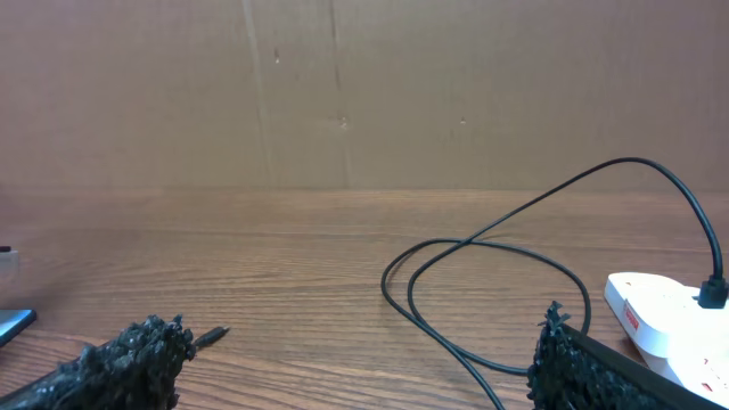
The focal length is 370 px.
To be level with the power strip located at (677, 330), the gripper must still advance 12 cm.
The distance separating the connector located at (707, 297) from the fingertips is 29 cm.
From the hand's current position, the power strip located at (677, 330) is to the right.
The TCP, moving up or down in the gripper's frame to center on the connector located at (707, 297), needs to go 10 cm down.
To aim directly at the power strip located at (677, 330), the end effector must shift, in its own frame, down.
